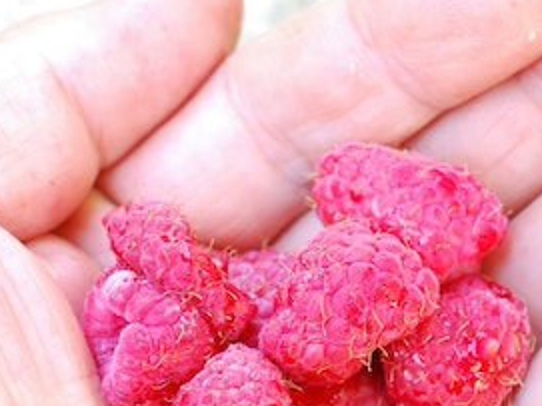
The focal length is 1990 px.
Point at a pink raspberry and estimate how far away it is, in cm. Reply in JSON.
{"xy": [413, 205], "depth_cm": 25.5}
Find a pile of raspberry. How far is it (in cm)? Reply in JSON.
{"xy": [307, 379], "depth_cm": 24.8}
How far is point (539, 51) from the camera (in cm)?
26.3
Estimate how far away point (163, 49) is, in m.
0.27
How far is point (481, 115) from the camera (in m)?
0.27
